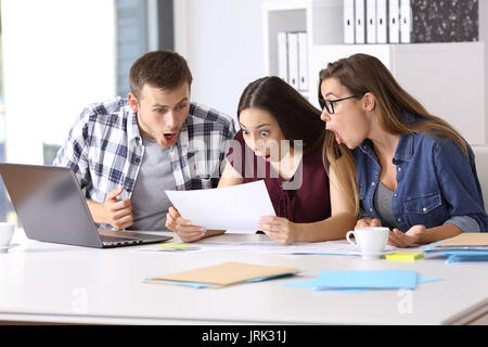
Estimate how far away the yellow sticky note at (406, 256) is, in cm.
307.7
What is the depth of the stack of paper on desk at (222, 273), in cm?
285.2
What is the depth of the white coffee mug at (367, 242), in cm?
310.9
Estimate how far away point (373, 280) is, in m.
2.770
